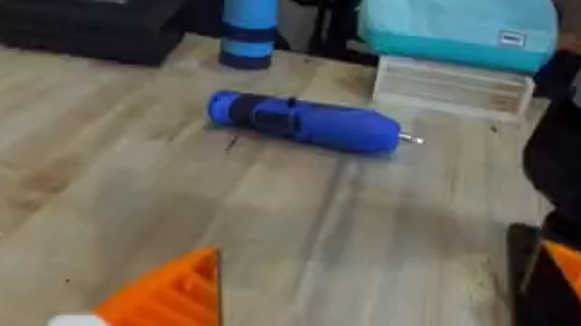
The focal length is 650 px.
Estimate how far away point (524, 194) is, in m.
0.649
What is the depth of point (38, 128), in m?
0.682
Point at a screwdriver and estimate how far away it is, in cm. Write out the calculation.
Location: (303, 120)
Endpoints: (206, 110), (400, 136)
Size in pixels = √((400 − 206)² + (136 − 110)²) = 196 px
Physical size ≈ 20.7 cm
Depth = focal length × physical size ÷ size in pixels = 650 × 20.7 ÷ 196 = 68.6 cm
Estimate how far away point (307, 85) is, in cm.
86.3
